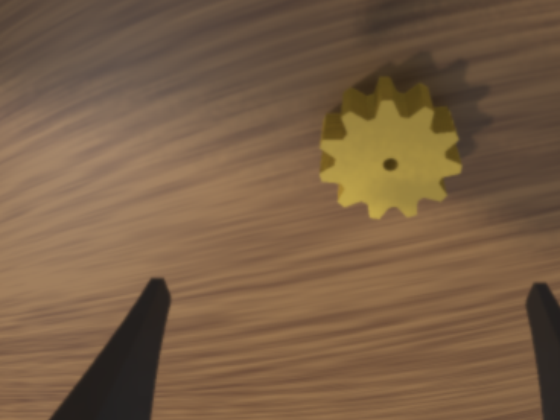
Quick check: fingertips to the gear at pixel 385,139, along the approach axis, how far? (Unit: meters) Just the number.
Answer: 0.059
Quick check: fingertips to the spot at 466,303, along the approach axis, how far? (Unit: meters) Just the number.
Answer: 0.074
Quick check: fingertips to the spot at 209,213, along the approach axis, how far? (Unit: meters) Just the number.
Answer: 0.077
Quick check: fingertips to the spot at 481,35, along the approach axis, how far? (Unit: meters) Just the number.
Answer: 0.078
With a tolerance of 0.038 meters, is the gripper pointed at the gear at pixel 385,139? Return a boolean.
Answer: True
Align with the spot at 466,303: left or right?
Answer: right
